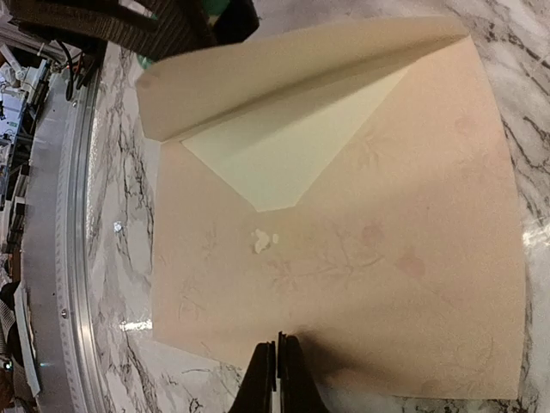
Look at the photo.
**Question:** Please tell me whether the surface at column 264, row 162 or the surface at column 480, row 151 is farther from the camera.
**Answer:** The surface at column 264, row 162

**Question:** Is the surface at column 508, row 266 nearer the camera than the surface at column 76, row 95, or is it the reverse?
**Answer:** The surface at column 508, row 266

**Question:** Find the distance between the surface at column 118, row 213 and the camera. (in cm)
**Answer:** 19.0 centimeters

**Question:** Out of the surface at column 11, row 178 and the surface at column 232, row 261, which one is the farther away?
**Answer:** The surface at column 11, row 178

**Question:** What's the length of the vector from the surface at column 508, row 266 to the surface at column 11, row 178 (cm)?
**Answer:** 358.9 centimeters

**Question:** If you stretched a string from the surface at column 480, row 151 straight to the surface at column 264, row 162, how long would it be (cm)?
**Answer:** 7.8 centimeters

